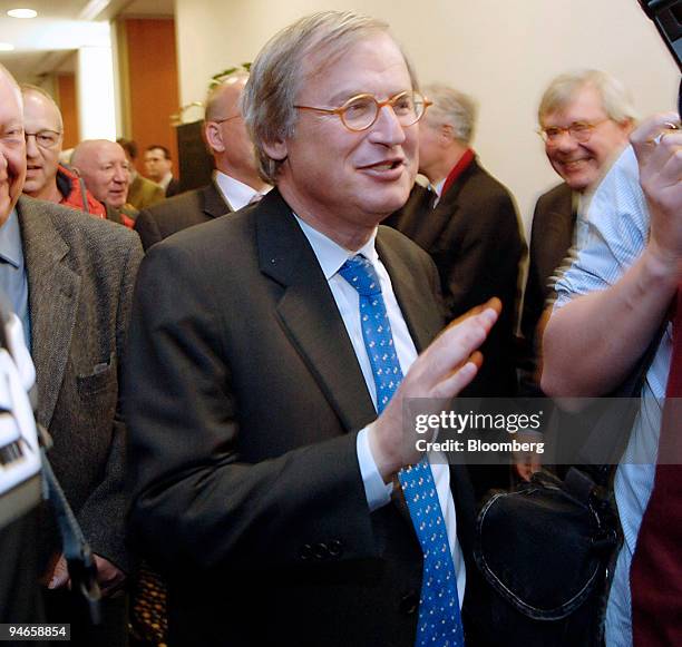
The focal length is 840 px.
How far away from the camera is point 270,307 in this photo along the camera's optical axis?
1313 millimetres

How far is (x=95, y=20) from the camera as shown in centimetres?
1114

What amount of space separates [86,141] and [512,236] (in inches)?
134

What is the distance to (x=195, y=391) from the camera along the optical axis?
3.97 feet

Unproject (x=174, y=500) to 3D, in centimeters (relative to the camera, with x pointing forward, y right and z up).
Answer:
(117, -23, -25)

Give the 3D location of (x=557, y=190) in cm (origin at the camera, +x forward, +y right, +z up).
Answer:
(314, 81, 49)

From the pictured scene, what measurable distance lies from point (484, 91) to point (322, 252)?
10.3ft

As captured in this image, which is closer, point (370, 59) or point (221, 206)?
point (370, 59)

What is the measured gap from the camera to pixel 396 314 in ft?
5.02

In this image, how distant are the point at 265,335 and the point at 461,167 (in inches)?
91.0

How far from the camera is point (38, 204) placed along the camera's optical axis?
69.4 inches

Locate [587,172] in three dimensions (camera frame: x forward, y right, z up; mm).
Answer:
(2881, 844, 518)

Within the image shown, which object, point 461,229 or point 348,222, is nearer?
point 348,222

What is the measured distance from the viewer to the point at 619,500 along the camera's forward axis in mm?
1131

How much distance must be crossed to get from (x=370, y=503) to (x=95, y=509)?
2.34ft

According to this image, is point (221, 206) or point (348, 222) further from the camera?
point (221, 206)

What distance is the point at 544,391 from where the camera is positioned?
120 cm

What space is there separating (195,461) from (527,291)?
210 cm

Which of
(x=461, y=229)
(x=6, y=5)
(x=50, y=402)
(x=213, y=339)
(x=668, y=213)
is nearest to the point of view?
(x=668, y=213)

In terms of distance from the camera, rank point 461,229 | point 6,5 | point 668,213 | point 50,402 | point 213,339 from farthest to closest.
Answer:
point 6,5 > point 461,229 > point 50,402 > point 213,339 > point 668,213

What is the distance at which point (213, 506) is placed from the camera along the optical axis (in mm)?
1156

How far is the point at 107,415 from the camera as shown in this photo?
1.67m

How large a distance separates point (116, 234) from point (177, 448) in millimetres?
729
